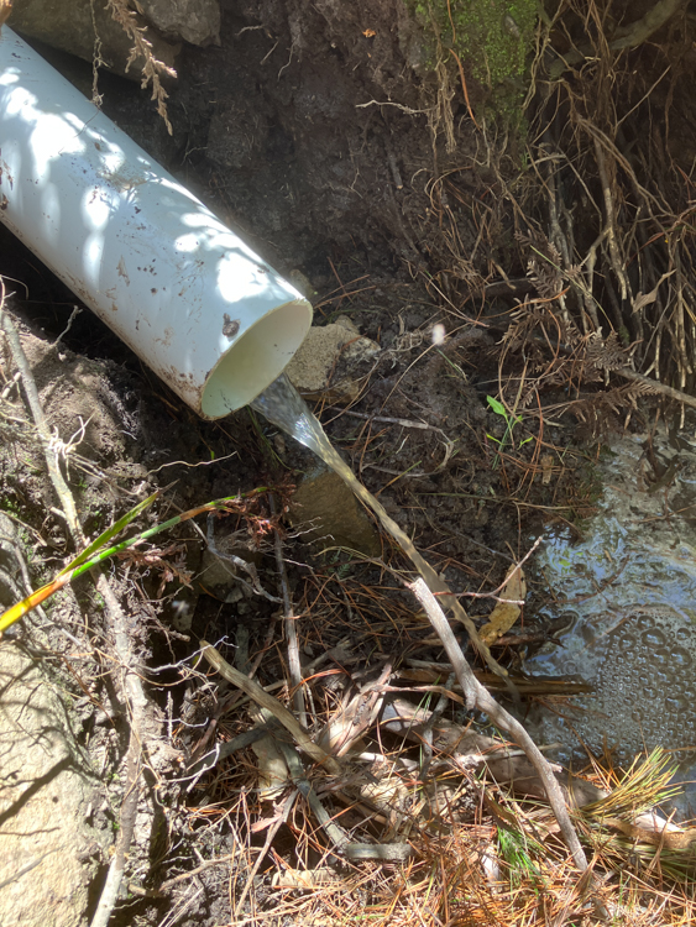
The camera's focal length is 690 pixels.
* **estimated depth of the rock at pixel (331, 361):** 59.0 cm
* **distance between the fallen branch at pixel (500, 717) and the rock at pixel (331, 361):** 31.0 cm
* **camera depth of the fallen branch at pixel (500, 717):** 49.0 cm
